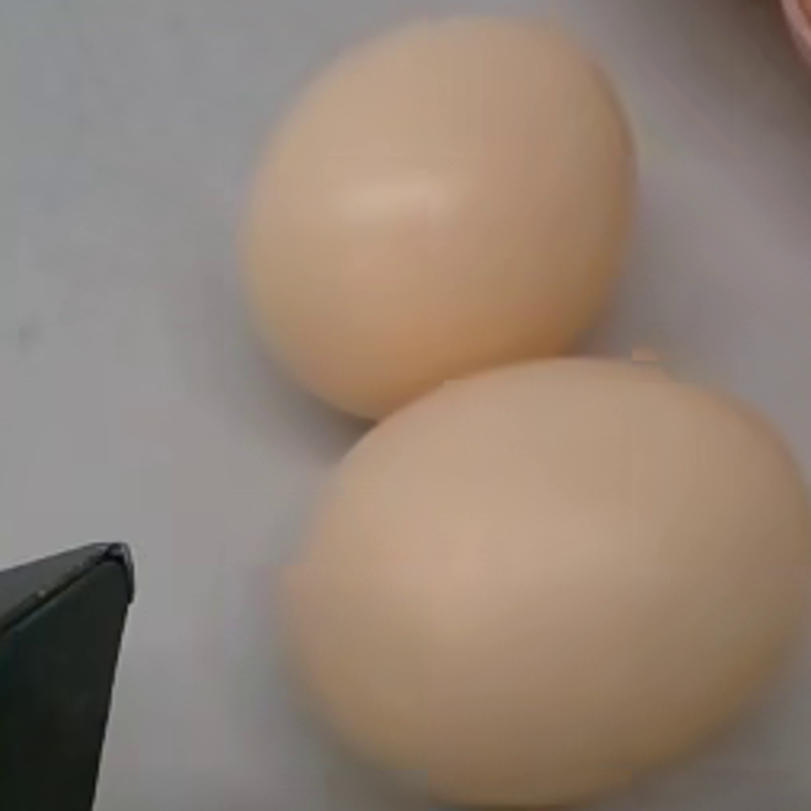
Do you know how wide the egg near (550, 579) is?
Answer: 1.8 in.
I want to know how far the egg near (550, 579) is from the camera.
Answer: 3.8 in.
